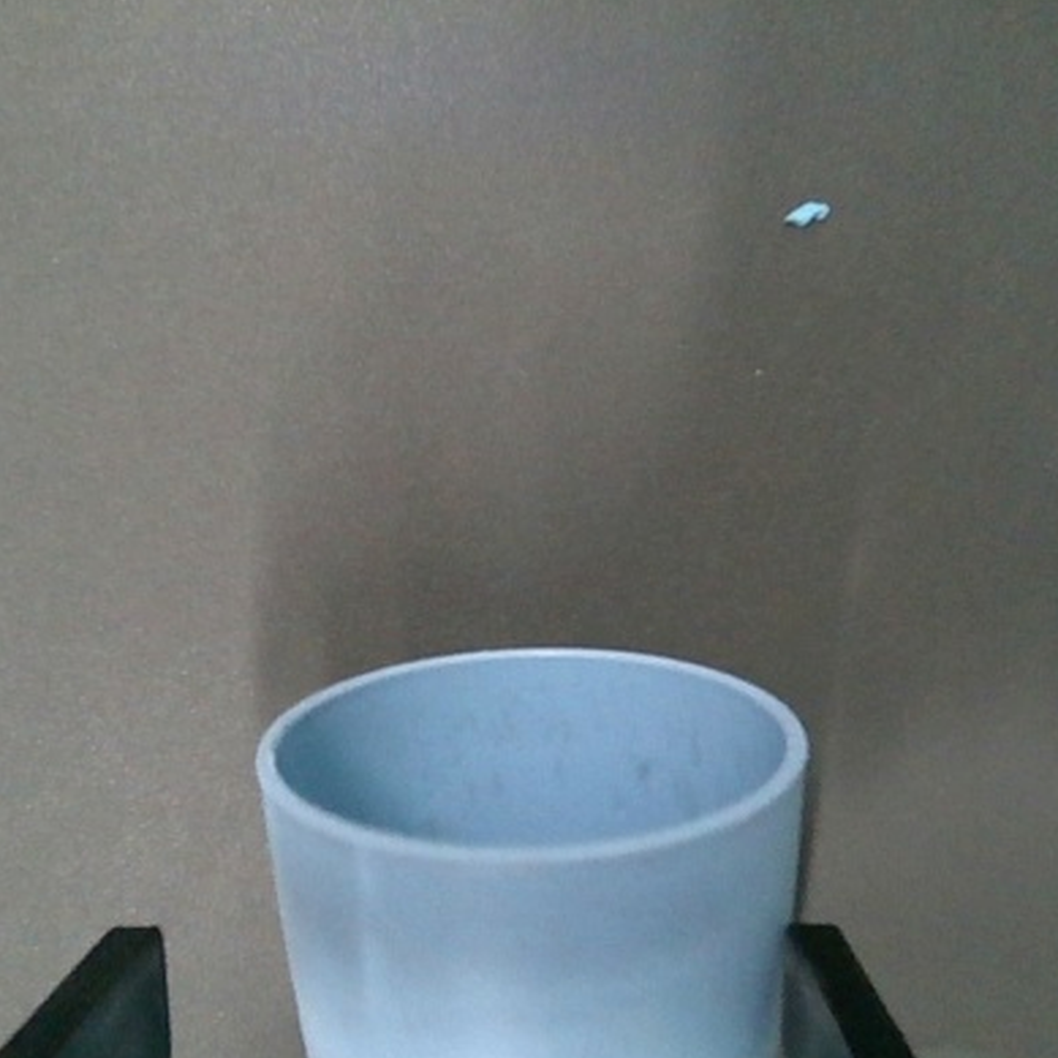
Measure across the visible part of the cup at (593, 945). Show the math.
True span: about 6.7 cm
Opposite edges: (286, 945), (781, 945)
Apparent span = 781 - 286 = 495 px
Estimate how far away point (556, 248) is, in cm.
18.4
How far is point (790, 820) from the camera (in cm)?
14.4
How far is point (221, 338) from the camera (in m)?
0.185
